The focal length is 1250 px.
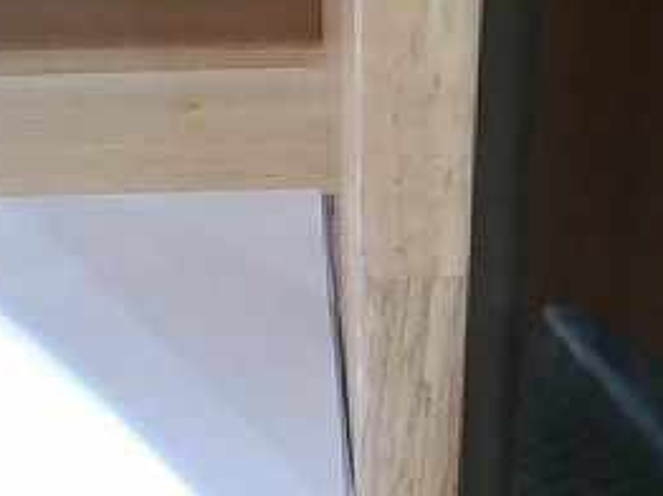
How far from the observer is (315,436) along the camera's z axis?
0.296 m

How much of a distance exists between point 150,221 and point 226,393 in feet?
0.259

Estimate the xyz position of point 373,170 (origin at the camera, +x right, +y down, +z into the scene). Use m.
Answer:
(0.005, -0.009, 0.153)

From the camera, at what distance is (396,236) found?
0.168m

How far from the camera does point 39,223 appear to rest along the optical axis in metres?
0.372

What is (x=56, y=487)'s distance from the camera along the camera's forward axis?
29.0 centimetres

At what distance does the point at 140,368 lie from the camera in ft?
1.086

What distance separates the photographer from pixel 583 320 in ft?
0.383

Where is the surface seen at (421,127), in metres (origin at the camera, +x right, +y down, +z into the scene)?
(0.010, -0.014, 0.147)

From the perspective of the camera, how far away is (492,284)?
208mm

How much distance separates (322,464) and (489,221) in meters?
0.104

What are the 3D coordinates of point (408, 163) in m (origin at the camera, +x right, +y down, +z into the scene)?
(0.009, -0.010, 0.152)

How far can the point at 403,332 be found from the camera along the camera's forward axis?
0.606 ft

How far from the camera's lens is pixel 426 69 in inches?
5.51

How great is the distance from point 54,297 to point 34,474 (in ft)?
0.236
